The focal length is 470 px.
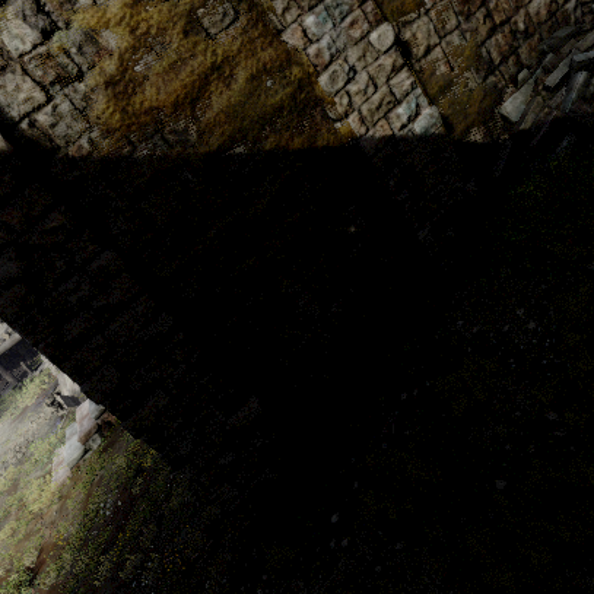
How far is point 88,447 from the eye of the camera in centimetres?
1407

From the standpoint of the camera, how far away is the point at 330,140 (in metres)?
6.44

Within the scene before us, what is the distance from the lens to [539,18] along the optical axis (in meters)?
7.74

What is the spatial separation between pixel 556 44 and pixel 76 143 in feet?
25.3

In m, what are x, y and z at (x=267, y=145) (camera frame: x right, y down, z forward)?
(-0.39, -2.02, 6.08)

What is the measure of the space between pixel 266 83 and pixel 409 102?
6.84ft

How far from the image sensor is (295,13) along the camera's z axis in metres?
5.64

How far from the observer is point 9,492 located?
614 inches

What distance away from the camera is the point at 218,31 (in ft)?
18.4

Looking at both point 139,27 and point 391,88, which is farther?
point 391,88

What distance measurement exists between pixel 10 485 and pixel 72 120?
1537 centimetres

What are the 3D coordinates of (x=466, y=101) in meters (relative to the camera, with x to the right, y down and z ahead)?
(2.68, -3.12, 7.31)

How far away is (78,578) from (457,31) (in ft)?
41.4

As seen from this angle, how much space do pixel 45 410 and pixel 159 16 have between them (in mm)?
19425

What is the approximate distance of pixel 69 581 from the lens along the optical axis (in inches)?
388

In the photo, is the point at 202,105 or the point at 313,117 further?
the point at 313,117

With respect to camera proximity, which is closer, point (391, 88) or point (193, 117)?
point (193, 117)

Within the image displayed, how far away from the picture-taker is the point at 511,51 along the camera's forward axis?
7605mm

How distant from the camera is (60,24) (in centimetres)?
494

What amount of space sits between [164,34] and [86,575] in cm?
1035

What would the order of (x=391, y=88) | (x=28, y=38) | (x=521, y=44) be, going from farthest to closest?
(x=521, y=44)
(x=391, y=88)
(x=28, y=38)

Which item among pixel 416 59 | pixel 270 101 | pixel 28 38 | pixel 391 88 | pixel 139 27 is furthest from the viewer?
pixel 416 59

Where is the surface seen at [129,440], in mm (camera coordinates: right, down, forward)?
(-4520, 3817, 12681)
